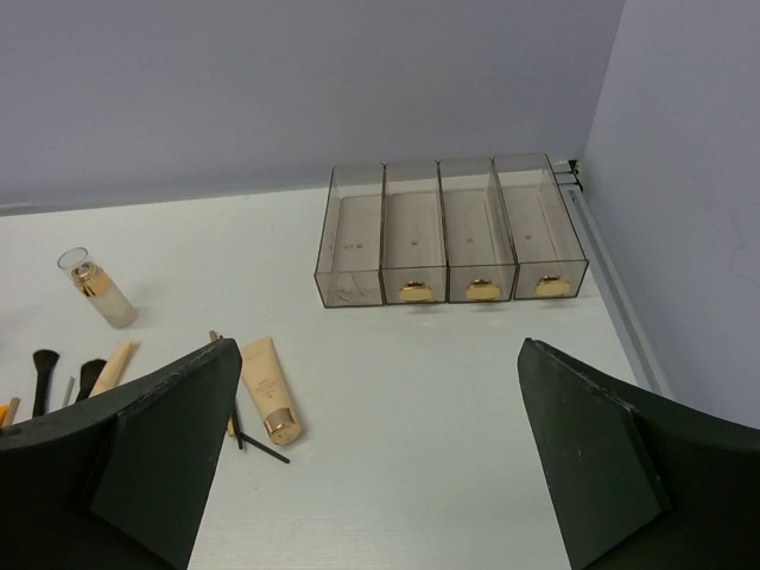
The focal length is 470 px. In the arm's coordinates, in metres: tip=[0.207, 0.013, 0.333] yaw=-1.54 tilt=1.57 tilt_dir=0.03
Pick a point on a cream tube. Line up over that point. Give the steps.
Cream tube: at (263, 374)
Spot straight below the gripper: (418, 560)
Offset right in the picture ≈ -0.163 m
Offset up in the picture ≈ 0.182 m
Picture right, in the arm's axes = (cos(yaw), sin(yaw)) = (cos(-1.54), sin(-1.54)) = (0.031, -1.000)
Picture up, in the arm's axes = (-sin(yaw), cos(yaw)) = (1.000, 0.031)
Move = offset right × picture right + offset up × picture up = -0.163 × (0.031, -1.000) + 0.182 × (1.000, 0.031) = (0.177, 0.169) m
New position = tip + move = (0.207, 0.013) + (0.177, 0.169) = (0.384, 0.182) m
Length of the move = √(0.177² + 0.169²) = 0.245 m
Lined up already (within 0.02 m)? 0.245 ≥ 0.02, so no
